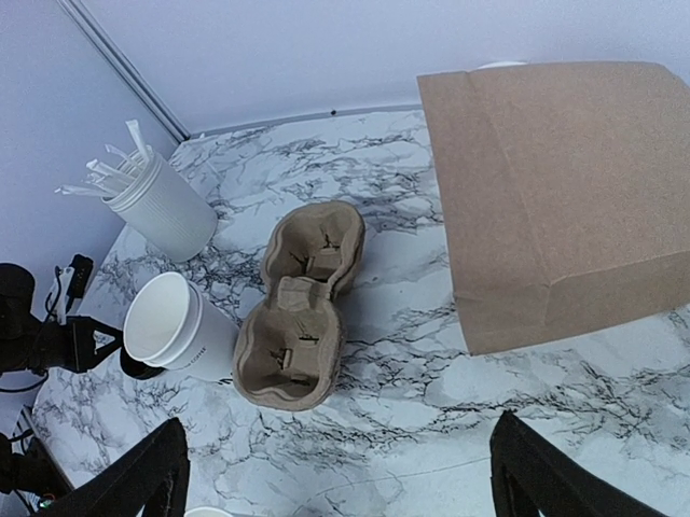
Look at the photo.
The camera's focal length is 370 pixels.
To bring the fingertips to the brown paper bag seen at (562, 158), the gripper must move 6.4 inches to the right, 2.0 inches up and 6.9 inches forward.
